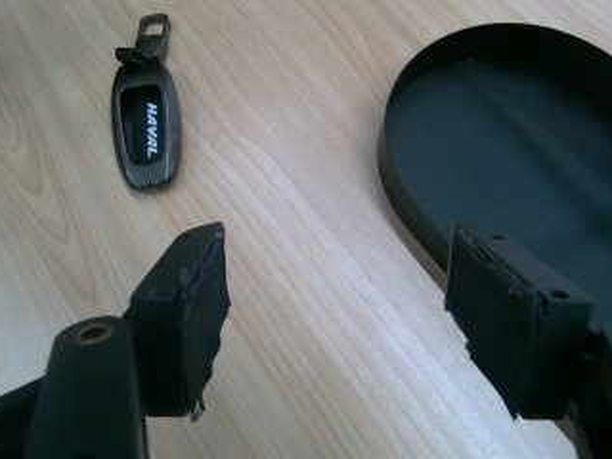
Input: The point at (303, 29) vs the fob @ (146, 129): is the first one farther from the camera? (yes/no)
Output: Yes.
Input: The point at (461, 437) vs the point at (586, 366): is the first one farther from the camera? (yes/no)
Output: Yes.
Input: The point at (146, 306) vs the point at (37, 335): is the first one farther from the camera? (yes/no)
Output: No.
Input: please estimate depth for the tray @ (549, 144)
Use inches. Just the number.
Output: 10
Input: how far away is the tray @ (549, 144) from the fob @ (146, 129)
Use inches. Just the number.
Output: 10
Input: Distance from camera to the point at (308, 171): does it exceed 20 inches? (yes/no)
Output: No.
